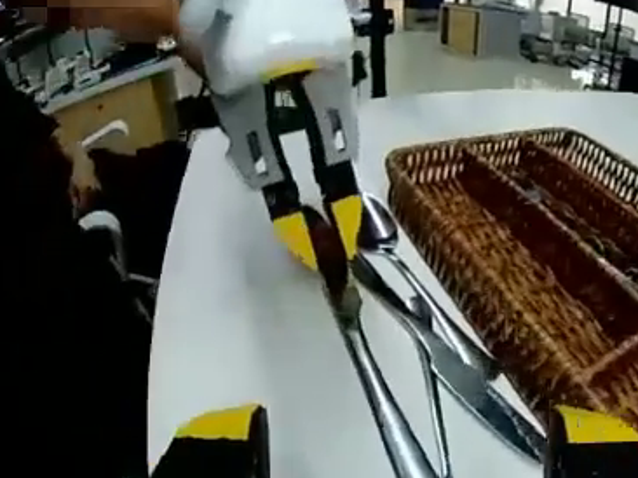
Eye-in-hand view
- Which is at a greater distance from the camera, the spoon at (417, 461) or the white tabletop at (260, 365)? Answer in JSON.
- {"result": "white tabletop"}
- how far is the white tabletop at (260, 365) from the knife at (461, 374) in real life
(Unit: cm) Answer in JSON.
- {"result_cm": 12.6}
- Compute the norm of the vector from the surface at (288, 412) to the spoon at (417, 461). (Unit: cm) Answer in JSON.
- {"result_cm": 7.6}
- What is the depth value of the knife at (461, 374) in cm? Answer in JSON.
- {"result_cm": 19.8}
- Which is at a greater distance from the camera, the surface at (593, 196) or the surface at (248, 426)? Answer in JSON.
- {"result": "surface at (593, 196)"}
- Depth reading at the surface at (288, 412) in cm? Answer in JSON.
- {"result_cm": 19.2}
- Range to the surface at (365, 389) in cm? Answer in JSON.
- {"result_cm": 19.9}
